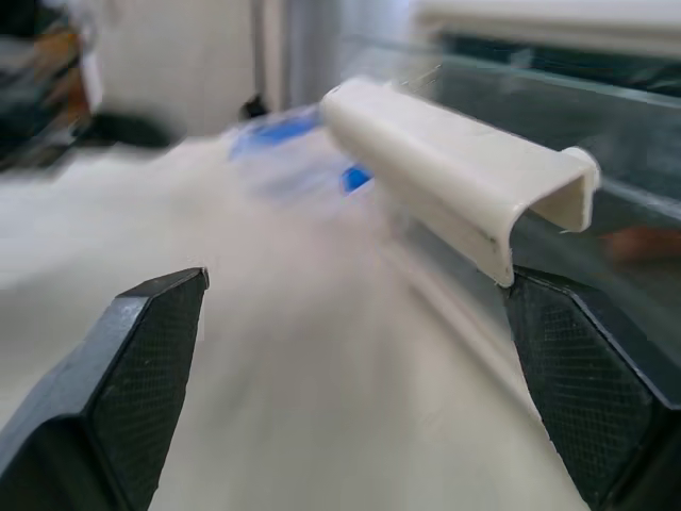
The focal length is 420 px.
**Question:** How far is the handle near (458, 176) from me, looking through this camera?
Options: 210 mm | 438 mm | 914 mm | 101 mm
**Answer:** 101 mm

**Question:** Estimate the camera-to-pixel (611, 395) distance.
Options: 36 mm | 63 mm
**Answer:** 63 mm

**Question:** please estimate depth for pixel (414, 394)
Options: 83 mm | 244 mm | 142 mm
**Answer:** 244 mm

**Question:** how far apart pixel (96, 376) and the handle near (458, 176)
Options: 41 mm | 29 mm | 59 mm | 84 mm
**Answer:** 84 mm

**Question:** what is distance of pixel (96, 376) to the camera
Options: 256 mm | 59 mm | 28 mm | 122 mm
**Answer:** 59 mm

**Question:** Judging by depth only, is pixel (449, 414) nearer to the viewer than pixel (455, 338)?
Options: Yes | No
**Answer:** Yes

